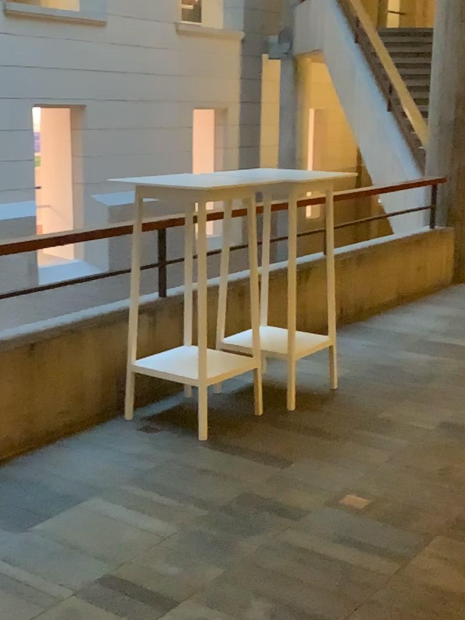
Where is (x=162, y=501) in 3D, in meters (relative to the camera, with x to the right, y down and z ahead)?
(-0.28, 0.74, 3.63)

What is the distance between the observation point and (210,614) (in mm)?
2826

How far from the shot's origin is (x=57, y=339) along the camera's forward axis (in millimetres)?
4307

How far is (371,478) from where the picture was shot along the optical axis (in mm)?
3866

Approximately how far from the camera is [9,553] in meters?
3.17

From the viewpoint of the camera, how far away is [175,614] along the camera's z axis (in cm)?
282

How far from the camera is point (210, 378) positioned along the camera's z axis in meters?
4.52

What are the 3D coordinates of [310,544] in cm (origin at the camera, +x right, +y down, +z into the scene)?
(27, 82, 329)

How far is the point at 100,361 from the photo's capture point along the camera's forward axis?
4.54 meters

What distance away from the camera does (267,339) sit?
16.0 feet

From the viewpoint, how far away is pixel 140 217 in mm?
4416
